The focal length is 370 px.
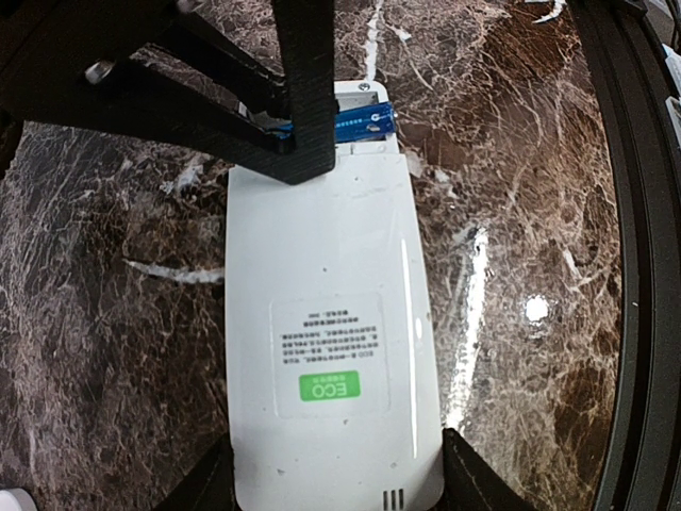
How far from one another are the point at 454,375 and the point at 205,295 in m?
0.081

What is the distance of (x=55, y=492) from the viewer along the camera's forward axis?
8.9 centimetres

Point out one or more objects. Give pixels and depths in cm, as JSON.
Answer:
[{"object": "remote control", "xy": [330, 319], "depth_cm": 9.1}, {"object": "green label", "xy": [329, 389], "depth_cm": 8.6}]

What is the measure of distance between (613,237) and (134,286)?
179 mm

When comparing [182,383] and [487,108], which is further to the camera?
[487,108]

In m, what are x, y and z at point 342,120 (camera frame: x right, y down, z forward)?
(0.003, -0.042, 0.109)

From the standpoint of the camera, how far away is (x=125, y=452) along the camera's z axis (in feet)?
0.314

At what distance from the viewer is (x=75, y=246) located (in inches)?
4.66

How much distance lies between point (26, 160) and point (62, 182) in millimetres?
39

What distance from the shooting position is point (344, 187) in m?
0.102

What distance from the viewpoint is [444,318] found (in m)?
0.107

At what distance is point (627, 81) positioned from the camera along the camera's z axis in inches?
5.49

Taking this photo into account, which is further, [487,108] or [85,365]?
[487,108]

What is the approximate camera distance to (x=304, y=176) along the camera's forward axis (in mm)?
99

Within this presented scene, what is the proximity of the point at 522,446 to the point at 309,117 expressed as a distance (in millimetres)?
113

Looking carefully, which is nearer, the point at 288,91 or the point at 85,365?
the point at 288,91

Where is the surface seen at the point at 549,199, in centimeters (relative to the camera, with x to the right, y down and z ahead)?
(8.1, -2.1, 11.9)

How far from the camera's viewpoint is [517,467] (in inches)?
3.61
